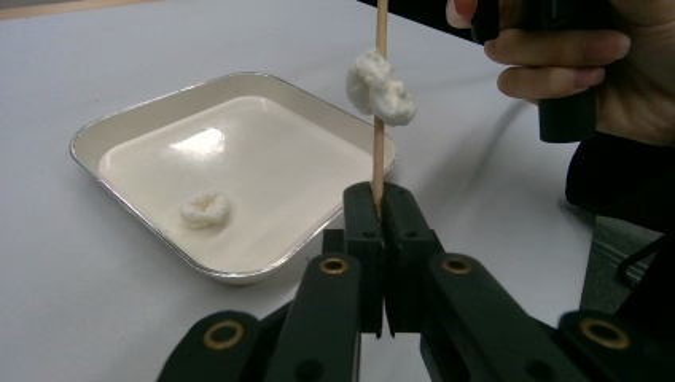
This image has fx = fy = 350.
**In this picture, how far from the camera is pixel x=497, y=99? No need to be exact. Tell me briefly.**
In camera coordinates, pixel x=497, y=99 has a depth of 35 centimetres.

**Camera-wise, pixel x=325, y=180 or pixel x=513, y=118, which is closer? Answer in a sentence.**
Checking pixel x=325, y=180 against pixel x=513, y=118, the one with less depth is pixel x=325, y=180.

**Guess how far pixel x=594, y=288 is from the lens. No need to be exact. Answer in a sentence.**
As far as I can tell, pixel x=594, y=288 is 94 centimetres from the camera.

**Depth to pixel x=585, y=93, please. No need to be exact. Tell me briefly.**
The depth of pixel x=585, y=93 is 16 centimetres.

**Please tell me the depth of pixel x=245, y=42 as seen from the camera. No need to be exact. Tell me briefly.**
Along the camera's viewing axis, pixel x=245, y=42 is 37 centimetres out.

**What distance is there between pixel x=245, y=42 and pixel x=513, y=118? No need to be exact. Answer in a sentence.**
Measured in 3D, the distance from pixel x=245, y=42 to pixel x=513, y=118 is 28 centimetres.

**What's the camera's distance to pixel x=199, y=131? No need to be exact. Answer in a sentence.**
From the viewpoint of this photo, pixel x=199, y=131 is 24 centimetres away.

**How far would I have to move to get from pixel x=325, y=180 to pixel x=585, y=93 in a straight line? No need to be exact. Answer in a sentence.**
The actual distance between pixel x=325, y=180 and pixel x=585, y=93 is close to 14 centimetres.

